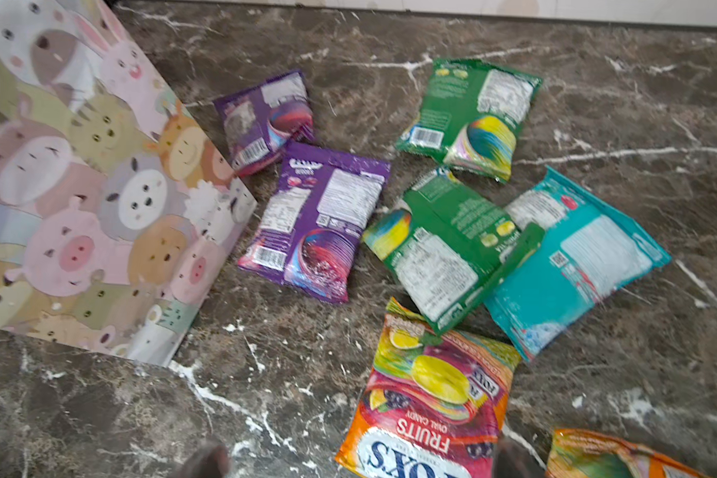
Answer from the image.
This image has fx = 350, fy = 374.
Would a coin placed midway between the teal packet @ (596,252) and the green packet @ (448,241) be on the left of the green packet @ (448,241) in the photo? no
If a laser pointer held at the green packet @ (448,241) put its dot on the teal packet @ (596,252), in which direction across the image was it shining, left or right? right
